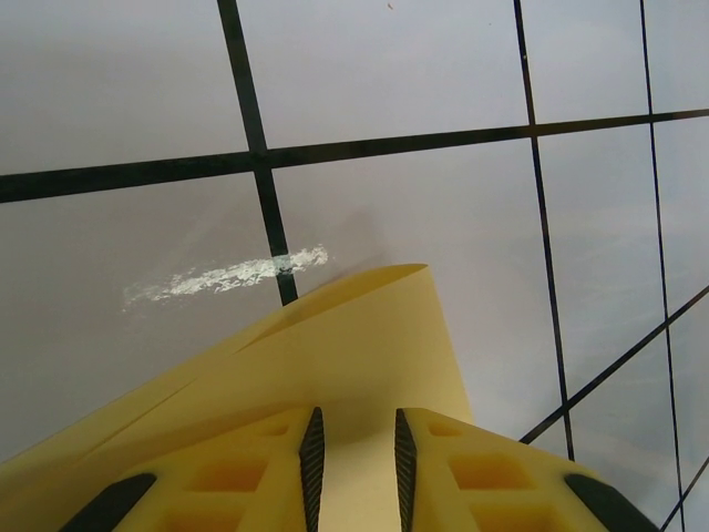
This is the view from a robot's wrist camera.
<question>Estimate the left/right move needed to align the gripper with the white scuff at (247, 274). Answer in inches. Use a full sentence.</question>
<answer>The left/right gap between the gripper fingers and the white scuff at (247, 274) measures 0.9 inches left.</answer>
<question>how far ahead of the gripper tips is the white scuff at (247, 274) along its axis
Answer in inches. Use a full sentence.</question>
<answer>Counting only the direction the gripper points, the white scuff at (247, 274) is ahead of the jaw tips by 0.3 inches.</answer>
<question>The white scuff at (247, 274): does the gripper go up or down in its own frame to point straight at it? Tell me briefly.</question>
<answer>Move the gripper up.</answer>
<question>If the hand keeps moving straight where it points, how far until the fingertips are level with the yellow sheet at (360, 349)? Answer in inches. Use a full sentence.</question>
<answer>To be level with the yellow sheet at (360, 349), the gripper must still advance 0.6 inches.</answer>
